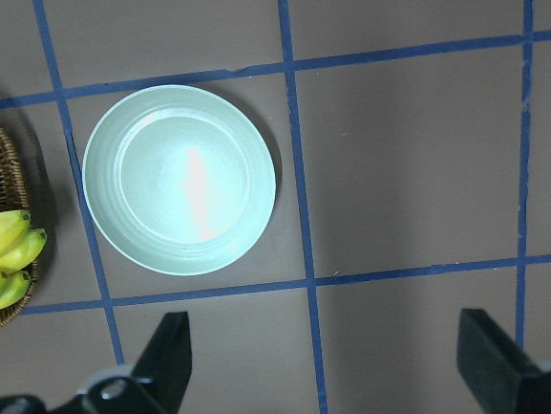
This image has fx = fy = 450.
Depth comparison between the spot at (105, 260) and the spot at (329, 32): which is farther?
a: the spot at (105, 260)
b: the spot at (329, 32)
a
Less than 600mm between the lens and the spot at (466, 183)?
a: Yes
b: No
a
How far off is the spot at (413, 271) from whoever took this picture?
a: 752mm
b: 501mm
c: 1129mm
b
Compute the norm of the vector from the spot at (304, 63) to the spot at (413, 271).
a: 145mm
b: 257mm
c: 811mm
d: 456mm
b
Tell me whether the spot at (415, 161) is closer to the camera than the spot at (255, 367).
a: Yes
b: No
a
What's the depth to the spot at (304, 63)?
a: 450mm
b: 918mm
a
Give me the direct distance from the spot at (255, 367) to the spot at (415, 161).
a: 643mm
b: 307mm
b
